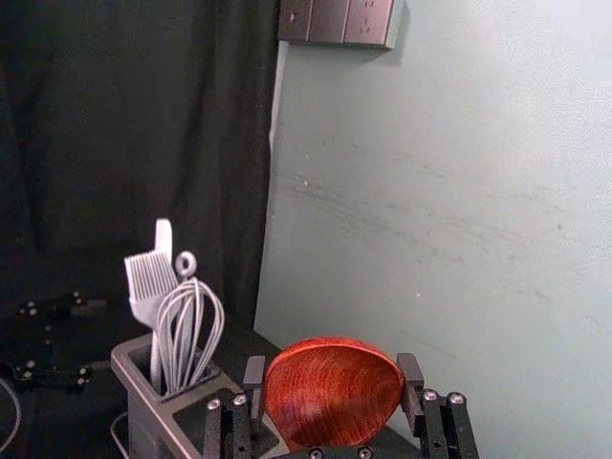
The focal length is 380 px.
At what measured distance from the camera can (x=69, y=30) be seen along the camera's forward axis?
2.047 ft

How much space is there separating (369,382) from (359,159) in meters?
0.66

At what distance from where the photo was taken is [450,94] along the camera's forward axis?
2.102 feet

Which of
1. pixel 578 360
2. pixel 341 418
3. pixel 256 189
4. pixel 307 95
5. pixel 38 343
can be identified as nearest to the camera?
pixel 341 418

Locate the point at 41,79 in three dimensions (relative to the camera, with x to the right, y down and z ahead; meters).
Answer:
(-0.444, -0.254, 0.629)

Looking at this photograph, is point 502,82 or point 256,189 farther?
point 256,189

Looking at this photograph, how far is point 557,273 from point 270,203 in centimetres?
62.9

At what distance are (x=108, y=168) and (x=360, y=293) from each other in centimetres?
58.6

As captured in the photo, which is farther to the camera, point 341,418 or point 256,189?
point 256,189

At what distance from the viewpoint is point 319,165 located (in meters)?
0.84

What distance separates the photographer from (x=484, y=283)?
2.159 ft

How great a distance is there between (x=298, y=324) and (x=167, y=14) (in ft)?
2.43

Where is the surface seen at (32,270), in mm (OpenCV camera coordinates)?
(-494, 72, 677)

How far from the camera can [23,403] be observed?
0.42 meters

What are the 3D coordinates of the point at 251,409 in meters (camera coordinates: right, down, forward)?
(-0.018, 0.062, 0.129)

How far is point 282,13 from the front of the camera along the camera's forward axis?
784 mm

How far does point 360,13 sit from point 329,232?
439 millimetres

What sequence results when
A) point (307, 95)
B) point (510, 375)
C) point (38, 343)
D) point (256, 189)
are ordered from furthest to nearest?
point (256, 189)
point (307, 95)
point (510, 375)
point (38, 343)

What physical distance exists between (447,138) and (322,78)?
30.0 centimetres

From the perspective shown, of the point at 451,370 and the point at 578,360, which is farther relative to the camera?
the point at 451,370

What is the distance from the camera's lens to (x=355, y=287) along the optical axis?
837 mm

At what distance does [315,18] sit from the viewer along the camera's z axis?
0.74 m

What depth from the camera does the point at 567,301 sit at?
58.3 centimetres
